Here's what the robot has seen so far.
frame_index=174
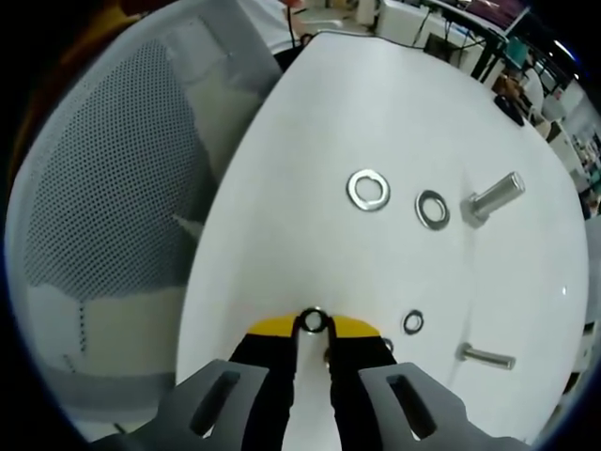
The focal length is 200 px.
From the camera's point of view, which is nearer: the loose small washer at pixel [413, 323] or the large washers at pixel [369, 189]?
Going with the loose small washer.

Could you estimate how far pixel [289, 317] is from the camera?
About 9.8 cm from the camera.

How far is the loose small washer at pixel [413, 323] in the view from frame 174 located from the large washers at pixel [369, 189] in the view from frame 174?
Approximately 10.7 cm.

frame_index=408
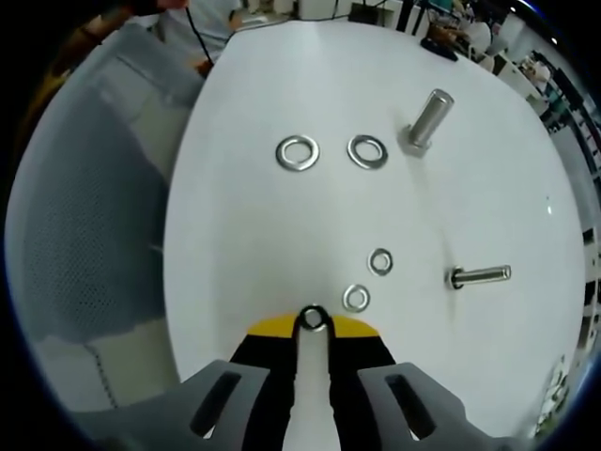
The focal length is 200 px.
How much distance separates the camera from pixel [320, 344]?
About 11.8 cm from the camera.

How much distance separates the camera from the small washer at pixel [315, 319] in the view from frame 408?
Close to 12.2 cm.

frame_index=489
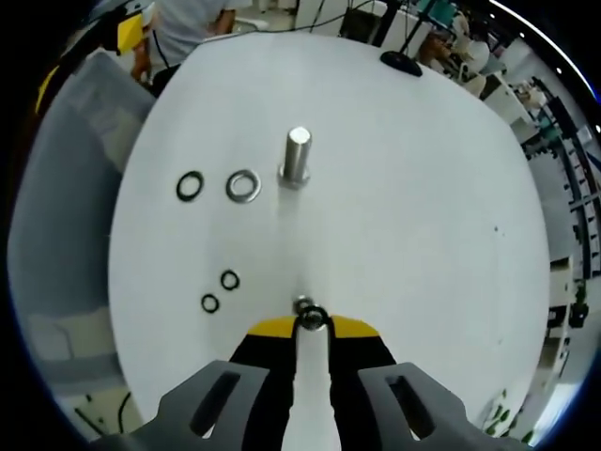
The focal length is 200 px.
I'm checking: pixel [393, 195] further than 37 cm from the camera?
no

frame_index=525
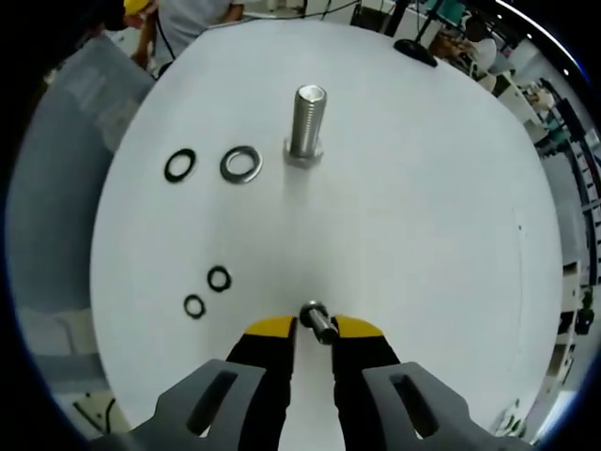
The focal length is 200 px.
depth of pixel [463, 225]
The depth is 16.2 cm.

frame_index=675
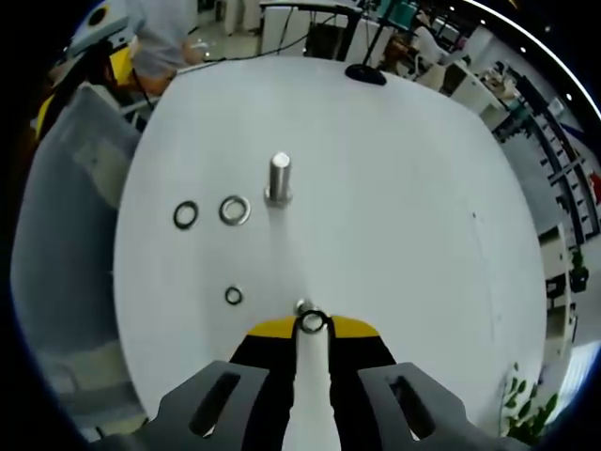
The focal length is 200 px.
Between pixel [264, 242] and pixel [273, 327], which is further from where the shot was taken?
My answer is pixel [264, 242].

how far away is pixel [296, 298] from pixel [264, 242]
Around 6.5 cm, point to point.

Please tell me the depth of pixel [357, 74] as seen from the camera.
34.3 cm from the camera.

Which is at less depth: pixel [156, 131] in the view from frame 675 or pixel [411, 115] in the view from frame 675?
Pixel [156, 131] in the view from frame 675 is nearer.

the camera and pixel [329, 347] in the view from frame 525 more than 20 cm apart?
no

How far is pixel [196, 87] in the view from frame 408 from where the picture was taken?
About 19.6 cm.

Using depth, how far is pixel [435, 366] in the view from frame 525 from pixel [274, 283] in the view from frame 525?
Approximately 17.1 cm.

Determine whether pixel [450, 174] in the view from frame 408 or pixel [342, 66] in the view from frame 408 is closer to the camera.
Looks like pixel [450, 174] in the view from frame 408.

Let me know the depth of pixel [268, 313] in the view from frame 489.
Its depth is about 16.4 cm.

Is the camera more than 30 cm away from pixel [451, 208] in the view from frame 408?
no

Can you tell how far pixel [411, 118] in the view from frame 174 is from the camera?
17.4 cm.

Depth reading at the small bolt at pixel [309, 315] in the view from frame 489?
Looks like 11.8 cm.

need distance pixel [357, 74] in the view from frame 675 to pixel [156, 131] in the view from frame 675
They're about 43.0 cm apart.

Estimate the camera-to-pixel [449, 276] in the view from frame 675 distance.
That's 22.9 cm.

